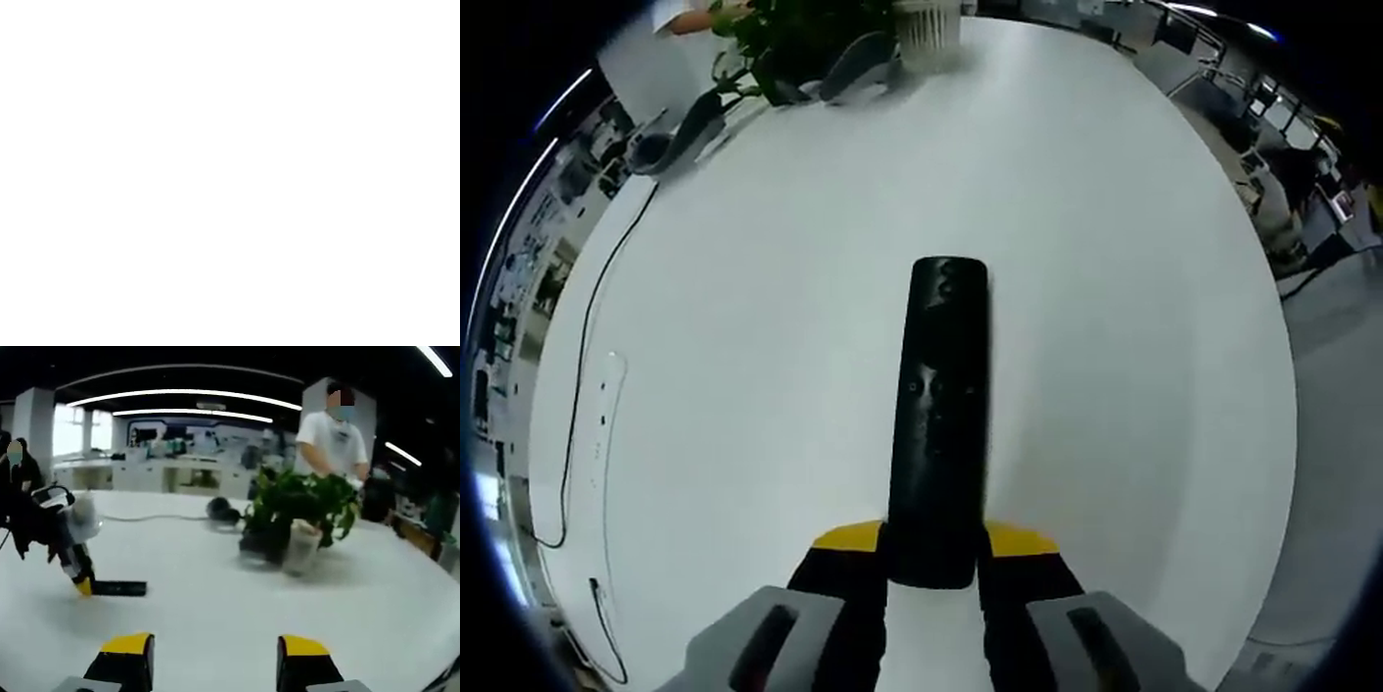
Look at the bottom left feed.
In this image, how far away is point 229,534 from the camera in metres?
0.712

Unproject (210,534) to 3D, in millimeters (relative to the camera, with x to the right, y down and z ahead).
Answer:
(-68, 50, 698)

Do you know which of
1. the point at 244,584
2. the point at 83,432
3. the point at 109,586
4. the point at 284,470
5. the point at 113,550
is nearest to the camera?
the point at 109,586

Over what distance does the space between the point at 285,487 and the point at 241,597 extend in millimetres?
314

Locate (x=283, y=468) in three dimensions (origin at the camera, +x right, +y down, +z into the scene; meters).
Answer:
(0.845, -0.808, 3.139)

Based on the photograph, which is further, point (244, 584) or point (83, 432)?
point (83, 432)

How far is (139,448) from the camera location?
2674 mm

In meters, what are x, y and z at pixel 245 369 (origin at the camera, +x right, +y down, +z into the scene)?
(0.327, -2.558, 2.851)

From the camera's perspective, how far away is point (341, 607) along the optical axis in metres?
0.405

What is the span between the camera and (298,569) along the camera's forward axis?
511mm

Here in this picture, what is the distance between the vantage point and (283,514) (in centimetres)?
55.0

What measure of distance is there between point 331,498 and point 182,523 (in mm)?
522

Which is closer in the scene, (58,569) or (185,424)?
(58,569)

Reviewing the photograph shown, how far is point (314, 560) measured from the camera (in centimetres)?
61.3

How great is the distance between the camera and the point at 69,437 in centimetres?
331.8

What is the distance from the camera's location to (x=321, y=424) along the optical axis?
117.4cm

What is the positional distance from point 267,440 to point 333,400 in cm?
366.4

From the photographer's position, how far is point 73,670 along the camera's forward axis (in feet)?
0.569

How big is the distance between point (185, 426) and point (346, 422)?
13.953 ft

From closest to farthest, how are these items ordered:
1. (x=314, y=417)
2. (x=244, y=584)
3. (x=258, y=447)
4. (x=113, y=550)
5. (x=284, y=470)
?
(x=244, y=584) < (x=113, y=550) < (x=284, y=470) < (x=314, y=417) < (x=258, y=447)

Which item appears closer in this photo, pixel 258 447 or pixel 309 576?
pixel 309 576

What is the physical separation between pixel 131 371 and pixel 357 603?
440.0cm

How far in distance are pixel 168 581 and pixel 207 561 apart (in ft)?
0.437
